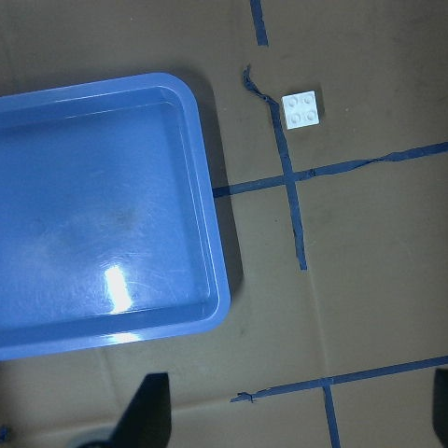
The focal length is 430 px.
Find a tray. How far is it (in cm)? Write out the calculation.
Position in the image: (93, 246)
Endpoints: (64, 87), (100, 345)
Apparent size = sqrt((100 - 64)**2 + (345 - 87)**2) = 260 px
Physical size ~ 26.6 cm
Depth = focal length * physical size / apparent size = 430 * 26.6 / 260 = 44.0 cm
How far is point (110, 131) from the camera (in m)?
0.45
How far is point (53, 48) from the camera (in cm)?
43.3
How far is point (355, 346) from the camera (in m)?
0.49
